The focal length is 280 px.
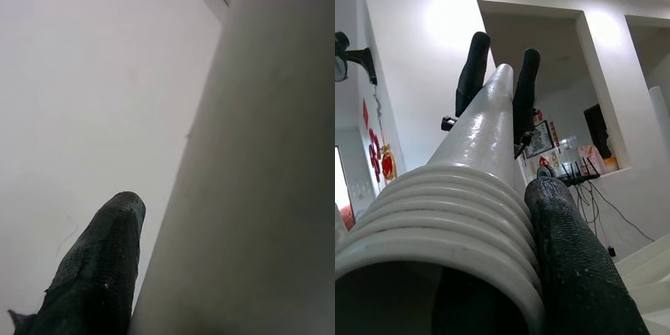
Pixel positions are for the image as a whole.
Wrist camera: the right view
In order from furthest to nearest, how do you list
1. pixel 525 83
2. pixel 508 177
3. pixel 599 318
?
1. pixel 525 83
2. pixel 508 177
3. pixel 599 318

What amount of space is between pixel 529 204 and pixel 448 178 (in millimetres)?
26

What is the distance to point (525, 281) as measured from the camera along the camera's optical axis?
63 millimetres

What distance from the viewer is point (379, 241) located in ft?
0.208

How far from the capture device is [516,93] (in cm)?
24.9

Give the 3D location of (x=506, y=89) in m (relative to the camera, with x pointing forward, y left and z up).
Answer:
(0.240, -0.003, 0.067)

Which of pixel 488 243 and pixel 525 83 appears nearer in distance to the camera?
pixel 488 243

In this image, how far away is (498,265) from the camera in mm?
62

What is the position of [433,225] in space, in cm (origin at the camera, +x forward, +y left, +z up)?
(6.6, 1.6, -1.4)

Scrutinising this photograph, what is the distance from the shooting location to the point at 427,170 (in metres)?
0.071

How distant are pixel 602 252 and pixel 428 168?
47 mm

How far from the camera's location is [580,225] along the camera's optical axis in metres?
0.070

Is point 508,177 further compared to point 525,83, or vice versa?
point 525,83

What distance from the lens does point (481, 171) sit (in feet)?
0.232

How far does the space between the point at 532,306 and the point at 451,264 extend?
0.79 inches

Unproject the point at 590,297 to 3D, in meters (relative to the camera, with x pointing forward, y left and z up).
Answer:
(0.061, -0.019, -0.028)

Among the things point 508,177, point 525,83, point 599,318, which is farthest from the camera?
point 525,83

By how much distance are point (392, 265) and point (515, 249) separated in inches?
1.42

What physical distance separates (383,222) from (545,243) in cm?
4.0

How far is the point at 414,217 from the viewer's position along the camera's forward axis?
6.7 cm

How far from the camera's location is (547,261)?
2.56 inches

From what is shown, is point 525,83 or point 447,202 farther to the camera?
point 525,83
